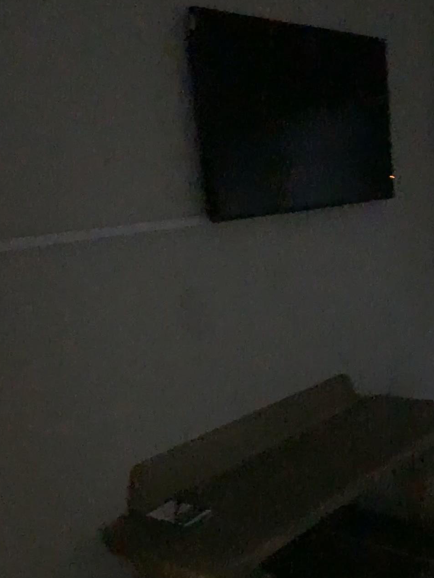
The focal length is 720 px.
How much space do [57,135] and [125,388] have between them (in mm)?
846

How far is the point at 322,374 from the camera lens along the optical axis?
327cm

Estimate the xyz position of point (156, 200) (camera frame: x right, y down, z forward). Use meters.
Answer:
(-0.21, -0.31, 2.54)

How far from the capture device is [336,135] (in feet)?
10.4

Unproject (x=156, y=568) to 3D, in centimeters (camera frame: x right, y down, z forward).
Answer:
(-20, 93, 238)

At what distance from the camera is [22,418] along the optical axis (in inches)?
85.3

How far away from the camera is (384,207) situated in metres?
3.65

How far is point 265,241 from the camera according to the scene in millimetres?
2965

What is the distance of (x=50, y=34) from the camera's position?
7.28 ft

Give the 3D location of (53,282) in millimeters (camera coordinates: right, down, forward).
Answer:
(-500, -19, 2242)

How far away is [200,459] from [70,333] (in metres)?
0.73

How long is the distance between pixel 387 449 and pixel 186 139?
1.42 metres

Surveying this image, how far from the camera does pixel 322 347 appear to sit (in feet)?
10.7

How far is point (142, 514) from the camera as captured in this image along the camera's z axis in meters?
2.38

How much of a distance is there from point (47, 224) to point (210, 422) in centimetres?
101

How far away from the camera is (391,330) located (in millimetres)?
3699
